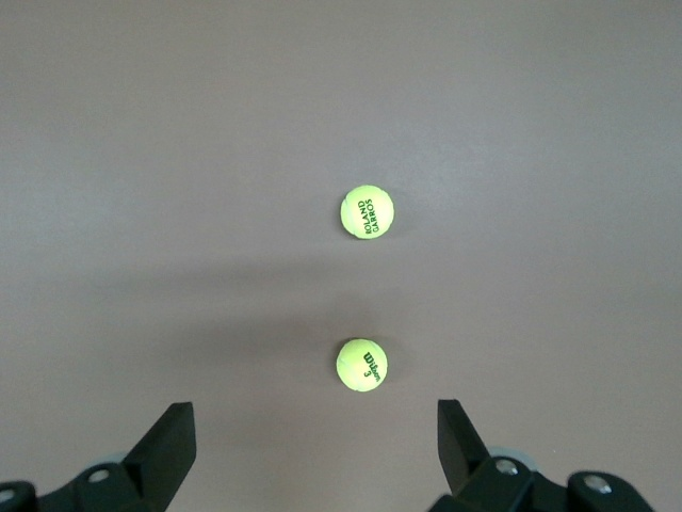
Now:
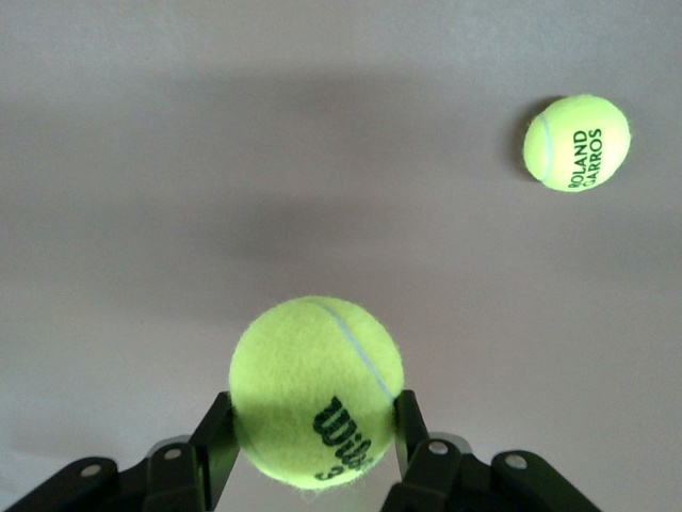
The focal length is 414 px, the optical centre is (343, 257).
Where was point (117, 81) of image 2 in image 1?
[85, 206]
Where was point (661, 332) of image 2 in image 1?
[464, 329]
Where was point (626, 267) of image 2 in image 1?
[427, 287]
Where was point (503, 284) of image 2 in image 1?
[356, 311]
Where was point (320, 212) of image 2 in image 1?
[226, 278]
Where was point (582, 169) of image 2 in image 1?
[367, 221]
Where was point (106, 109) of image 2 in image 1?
[74, 224]
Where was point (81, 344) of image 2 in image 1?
[26, 425]
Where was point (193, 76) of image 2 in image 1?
[137, 198]
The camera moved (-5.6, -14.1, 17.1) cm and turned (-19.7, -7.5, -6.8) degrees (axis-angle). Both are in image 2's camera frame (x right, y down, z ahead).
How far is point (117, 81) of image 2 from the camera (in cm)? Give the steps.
In image 1: (85, 206)
Lens distortion: small
With the camera's turn undone = (85, 206) rotated by (19.7, 7.5, 6.8) degrees = (147, 28)
Disparity in y = 28 - 81 = -53 px
Pixels from centre = 28 - 257 = -229 px
Depth = (focal length * move down - pixels from centre * move ahead) / disparity = (414 * (-14.1) - (-229) * 17.1) / (-53) = (-5837.4 - (-3915.9)) / (-53) = -1921.5 / (-53) = 36.3 cm
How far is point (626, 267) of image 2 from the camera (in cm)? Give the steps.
In image 1: (427, 287)
Lens distortion: small
With the camera's turn undone = (427, 287) rotated by (19.7, 7.5, 6.8) degrees = (494, 154)
Disparity in x = 494 - 626 = -132 px
Pixels from centre = 494 - 343 = 151 px
Depth = (focal length * move right - pixels from centre * move ahead) / disparity = (414 * (-5.6) - 151 * 17.1) / (-132) = (-2318.4 - 2582.1) / (-132) = -4900.5 / (-132) = 37.1 cm
